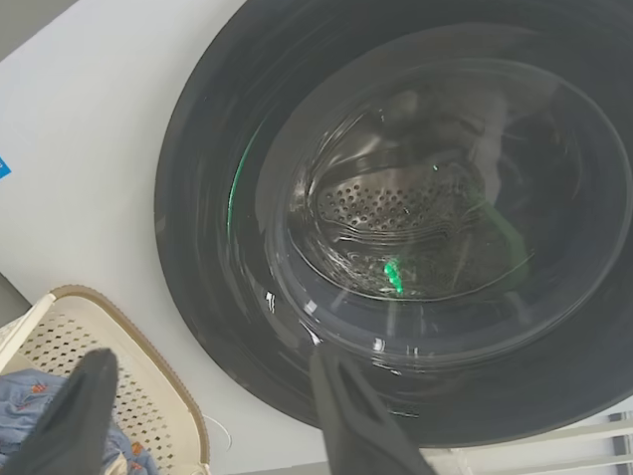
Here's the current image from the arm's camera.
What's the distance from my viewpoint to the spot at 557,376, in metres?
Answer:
~0.496 m
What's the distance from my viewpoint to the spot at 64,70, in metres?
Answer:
~0.371 m
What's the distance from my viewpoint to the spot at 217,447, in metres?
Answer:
~0.656 m
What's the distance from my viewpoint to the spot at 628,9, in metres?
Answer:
~0.337 m
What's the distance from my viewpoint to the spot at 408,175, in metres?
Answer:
~0.474 m
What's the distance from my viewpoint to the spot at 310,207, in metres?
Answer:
~0.486 m
